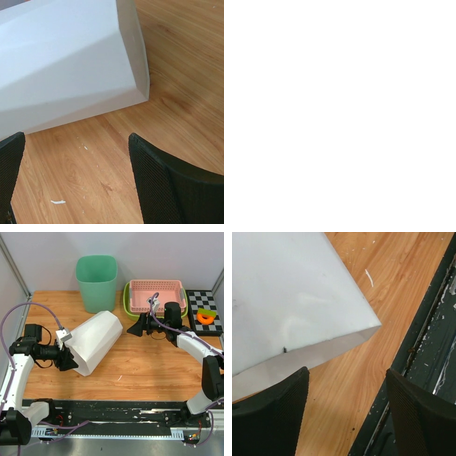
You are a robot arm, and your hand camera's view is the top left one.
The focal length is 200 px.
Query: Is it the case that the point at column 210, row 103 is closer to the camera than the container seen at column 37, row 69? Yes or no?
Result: No.
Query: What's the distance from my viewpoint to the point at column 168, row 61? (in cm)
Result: Roughly 31.9 centimetres from the viewpoint.
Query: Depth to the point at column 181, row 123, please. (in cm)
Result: Depth: 28.5 centimetres.
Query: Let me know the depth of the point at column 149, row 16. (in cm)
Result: I'd say 35.8 centimetres.
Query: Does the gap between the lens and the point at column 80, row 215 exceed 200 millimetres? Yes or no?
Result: Yes.
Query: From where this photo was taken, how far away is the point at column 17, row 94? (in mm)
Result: Roughly 215 millimetres.
